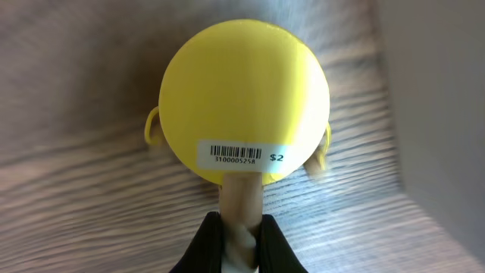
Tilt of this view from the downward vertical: 22 deg
